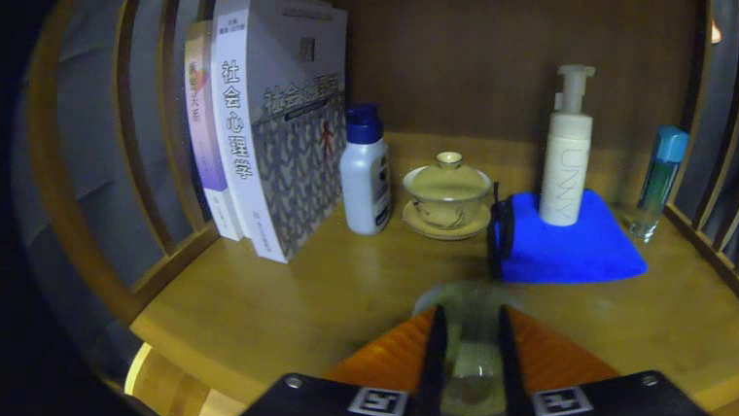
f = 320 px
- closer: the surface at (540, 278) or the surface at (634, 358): the surface at (634, 358)
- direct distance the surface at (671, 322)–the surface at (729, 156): 205 mm
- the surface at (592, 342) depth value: 163 mm
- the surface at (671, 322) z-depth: 148 mm
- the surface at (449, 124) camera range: 351 mm
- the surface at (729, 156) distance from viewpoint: 153 mm
